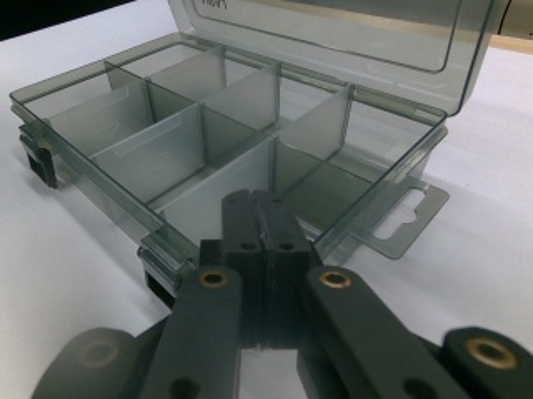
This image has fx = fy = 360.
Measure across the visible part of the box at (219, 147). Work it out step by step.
Real size ≈ 20.1 cm
Edge pixels: (24, 147), (433, 147)
Size in the image = 433 − 24 = 409 px
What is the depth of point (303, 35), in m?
0.191
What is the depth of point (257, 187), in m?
0.163
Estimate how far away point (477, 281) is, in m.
0.144
